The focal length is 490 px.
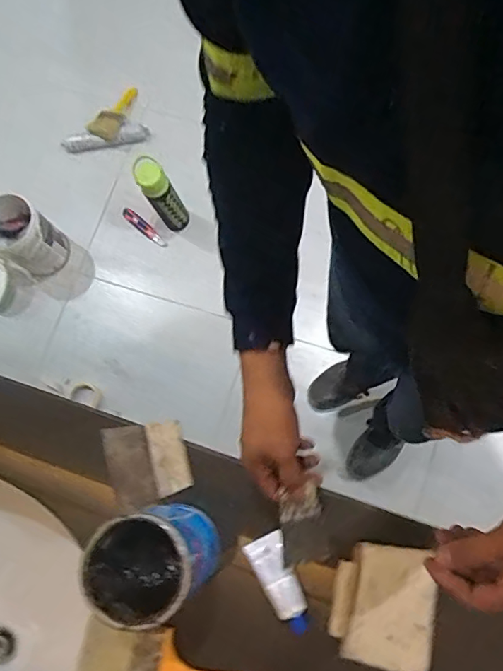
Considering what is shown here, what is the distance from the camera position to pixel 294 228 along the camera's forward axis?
1.583 ft

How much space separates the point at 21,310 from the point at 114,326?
33.0 cm

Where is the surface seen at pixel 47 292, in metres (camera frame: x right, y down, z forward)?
(-0.650, -0.132, 1.639)

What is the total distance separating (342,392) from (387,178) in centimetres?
103.7

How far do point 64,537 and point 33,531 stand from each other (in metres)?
0.056

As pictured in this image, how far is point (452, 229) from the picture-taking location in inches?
15.60

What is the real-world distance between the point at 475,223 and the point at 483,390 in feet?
0.490

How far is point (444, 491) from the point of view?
1258 mm

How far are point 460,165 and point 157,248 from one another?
4.506 feet

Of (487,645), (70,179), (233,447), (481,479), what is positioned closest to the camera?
(487,645)

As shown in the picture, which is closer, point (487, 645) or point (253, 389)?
point (253, 389)

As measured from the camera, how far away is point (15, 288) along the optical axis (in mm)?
1644

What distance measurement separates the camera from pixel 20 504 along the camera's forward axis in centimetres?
87.1

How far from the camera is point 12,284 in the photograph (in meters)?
1.637

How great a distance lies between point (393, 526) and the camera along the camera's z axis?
576mm

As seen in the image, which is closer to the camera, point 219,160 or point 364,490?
point 219,160

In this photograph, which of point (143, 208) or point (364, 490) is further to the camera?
point (143, 208)

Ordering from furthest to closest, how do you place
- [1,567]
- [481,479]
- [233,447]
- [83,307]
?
[83,307], [233,447], [481,479], [1,567]

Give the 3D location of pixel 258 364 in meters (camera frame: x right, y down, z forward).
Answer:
(0.007, 0.028, 0.462)

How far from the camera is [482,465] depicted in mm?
1254

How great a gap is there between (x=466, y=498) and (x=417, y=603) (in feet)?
2.749

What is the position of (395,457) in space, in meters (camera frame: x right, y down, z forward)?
(0.397, 0.335, 1.294)

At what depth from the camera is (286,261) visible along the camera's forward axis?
1.593ft
